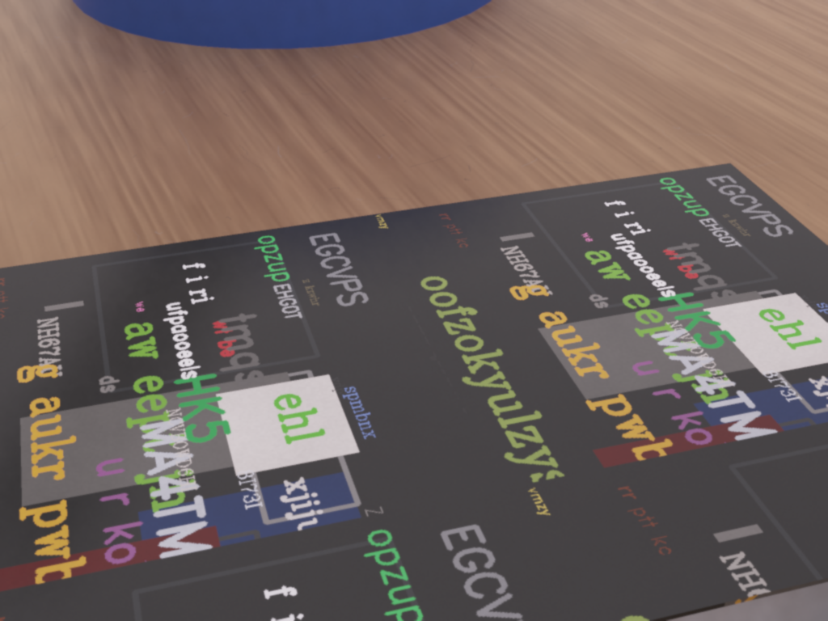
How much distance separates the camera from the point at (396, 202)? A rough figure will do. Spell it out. thirty-four centimetres
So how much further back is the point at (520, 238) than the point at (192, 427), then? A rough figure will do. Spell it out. six centimetres
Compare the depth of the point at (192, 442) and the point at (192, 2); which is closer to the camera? the point at (192, 442)
